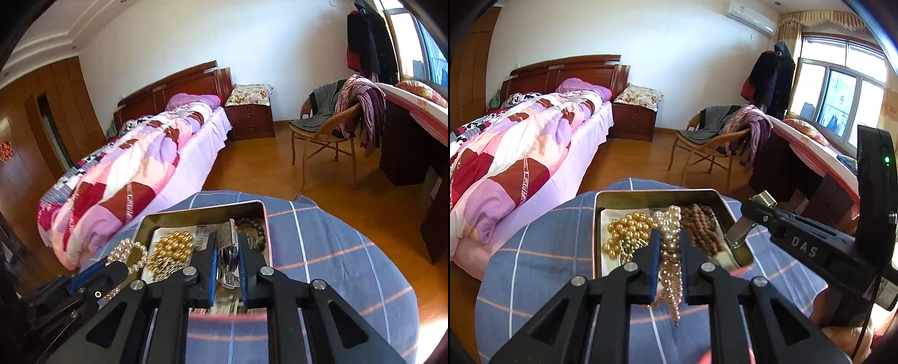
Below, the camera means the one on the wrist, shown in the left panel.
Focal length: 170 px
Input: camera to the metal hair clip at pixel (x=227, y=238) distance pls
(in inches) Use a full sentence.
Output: The metal hair clip at pixel (x=227, y=238) is at a depth of 4 inches.
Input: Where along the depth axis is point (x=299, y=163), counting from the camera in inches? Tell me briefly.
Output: The camera sees point (x=299, y=163) at a depth of 55 inches.
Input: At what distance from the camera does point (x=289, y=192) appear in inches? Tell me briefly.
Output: The range from the camera to point (x=289, y=192) is 46 inches.
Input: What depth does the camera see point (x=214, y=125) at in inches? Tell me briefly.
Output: The z-distance from the camera to point (x=214, y=125) is 59 inches.
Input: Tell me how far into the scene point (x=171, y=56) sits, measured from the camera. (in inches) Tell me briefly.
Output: Point (x=171, y=56) lies at roughly 68 inches from the camera.
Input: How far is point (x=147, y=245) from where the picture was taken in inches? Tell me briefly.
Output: The distance between the lens and point (x=147, y=245) is 10 inches.
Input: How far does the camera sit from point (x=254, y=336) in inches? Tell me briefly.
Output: The camera sees point (x=254, y=336) at a depth of 5 inches.
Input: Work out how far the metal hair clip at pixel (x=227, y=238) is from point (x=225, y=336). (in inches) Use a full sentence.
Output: Measured point to point, the metal hair clip at pixel (x=227, y=238) and point (x=225, y=336) are 6 inches apart.
